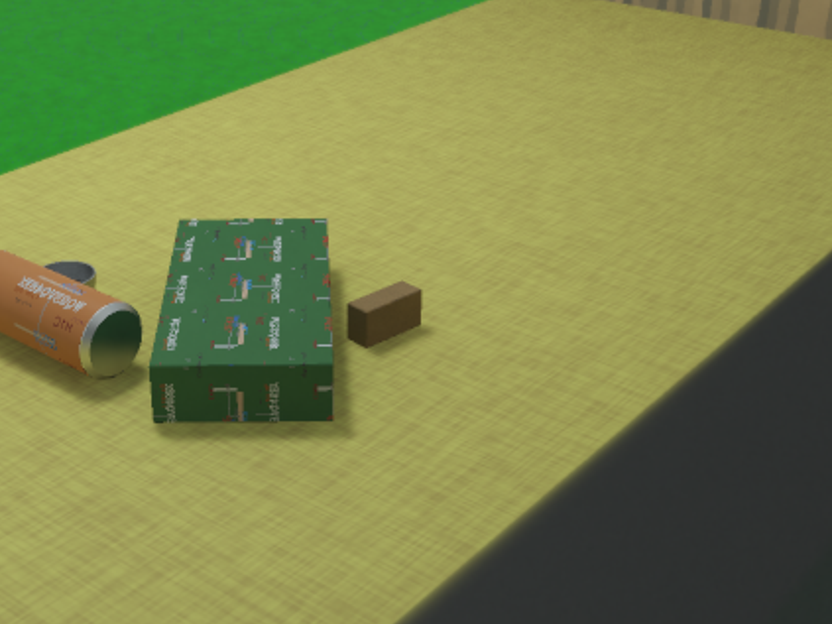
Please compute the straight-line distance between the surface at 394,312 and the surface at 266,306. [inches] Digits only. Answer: 3.7
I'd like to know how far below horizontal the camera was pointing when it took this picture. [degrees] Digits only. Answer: 27
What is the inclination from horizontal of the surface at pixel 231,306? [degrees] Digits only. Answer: 0
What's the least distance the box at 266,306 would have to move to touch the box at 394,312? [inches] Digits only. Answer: 0.4
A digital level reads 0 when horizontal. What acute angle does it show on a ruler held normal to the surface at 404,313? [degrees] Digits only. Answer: 0
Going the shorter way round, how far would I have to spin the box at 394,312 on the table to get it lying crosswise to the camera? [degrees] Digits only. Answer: 45
